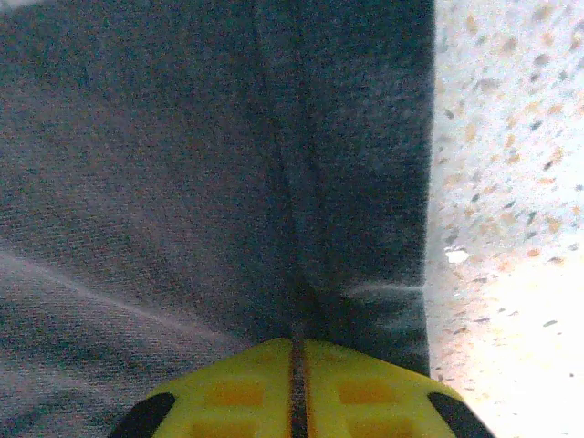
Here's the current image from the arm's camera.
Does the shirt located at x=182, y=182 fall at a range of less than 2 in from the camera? No
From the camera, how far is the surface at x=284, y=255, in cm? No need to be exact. 9
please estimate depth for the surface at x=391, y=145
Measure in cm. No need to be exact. 7
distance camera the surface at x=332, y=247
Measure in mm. 84
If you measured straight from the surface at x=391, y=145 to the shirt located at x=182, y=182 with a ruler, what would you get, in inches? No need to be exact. 2
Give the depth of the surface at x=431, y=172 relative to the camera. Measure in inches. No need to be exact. 3
